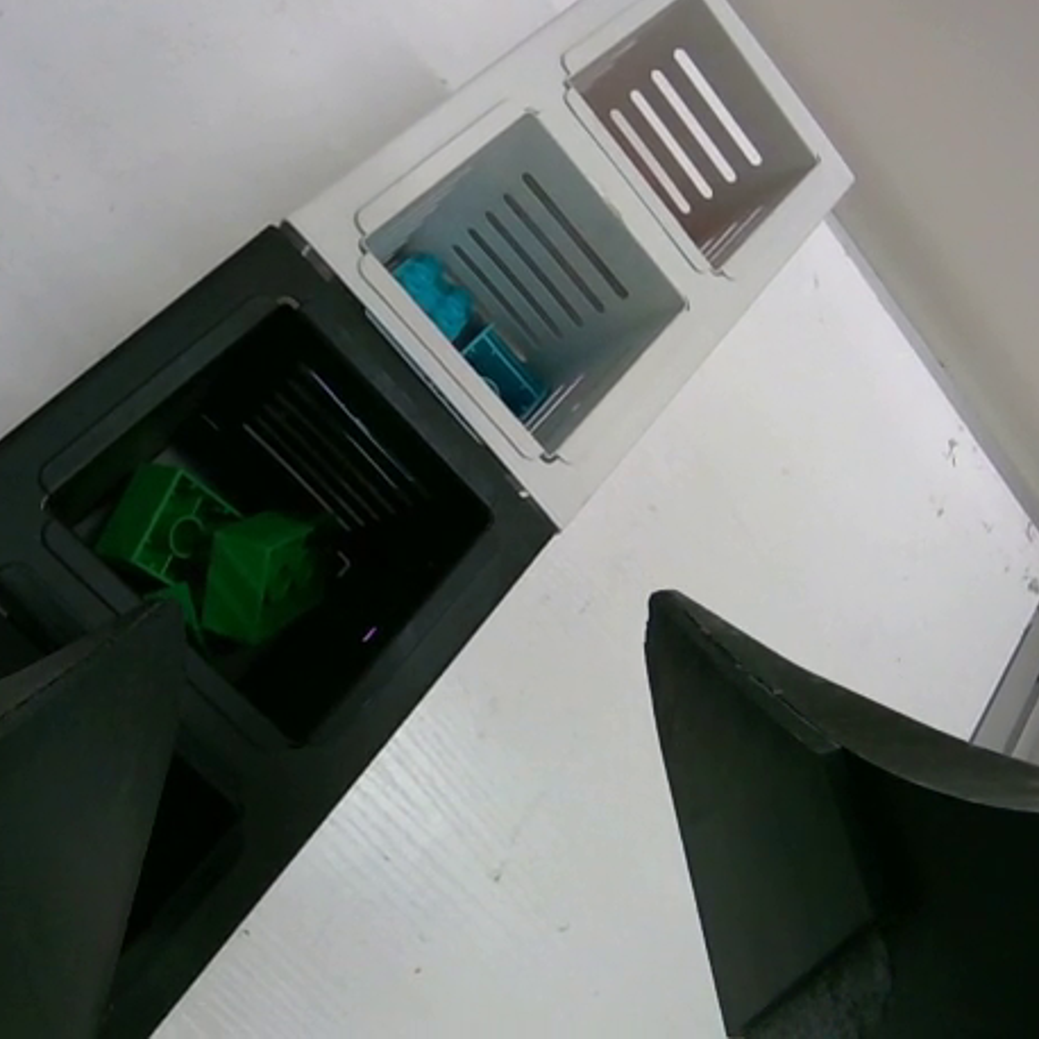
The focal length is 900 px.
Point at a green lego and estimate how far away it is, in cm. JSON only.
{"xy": [264, 584], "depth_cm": 26.6}
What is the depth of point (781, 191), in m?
0.32
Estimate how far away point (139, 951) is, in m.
0.18
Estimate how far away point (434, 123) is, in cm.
24.4
